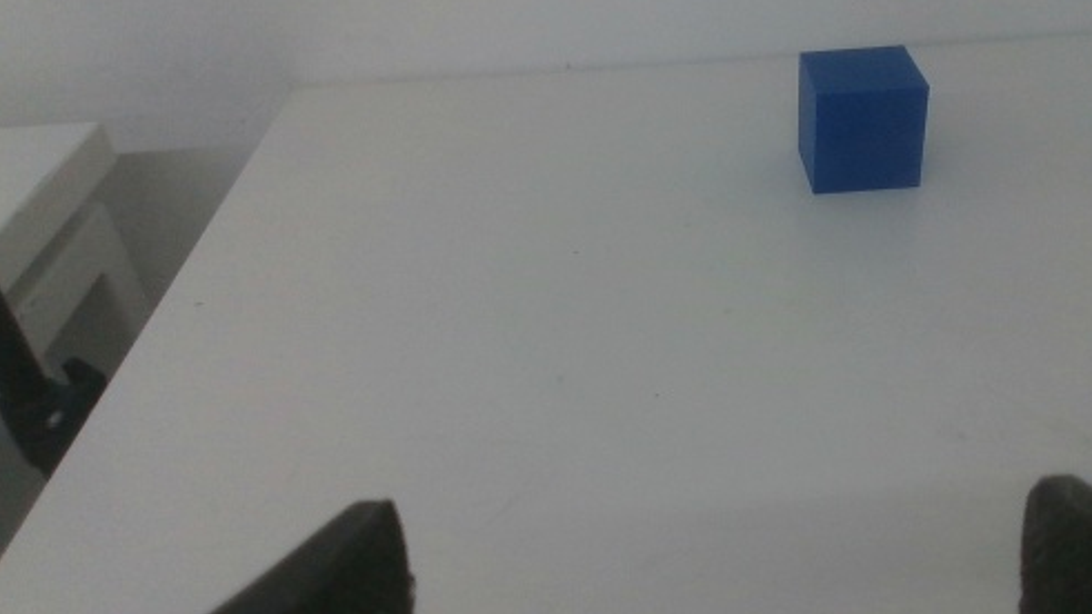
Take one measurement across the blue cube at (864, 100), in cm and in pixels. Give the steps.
True size ≈ 6.4 cm
Edges: (864, 50), (864, 190)
Size in the image = 190 - 50 = 140 px
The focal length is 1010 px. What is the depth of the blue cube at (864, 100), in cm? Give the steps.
Depth = focal length · true size / size in the image = 1010 · 6.4 / 140 = 46.2 cm
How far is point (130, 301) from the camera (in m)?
0.63
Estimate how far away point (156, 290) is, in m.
0.68
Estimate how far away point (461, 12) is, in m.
0.59
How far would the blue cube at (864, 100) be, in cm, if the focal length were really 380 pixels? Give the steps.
Depth = focal length · true size / size in the image = 380 · 6.4 / 140 = 17.4 cm
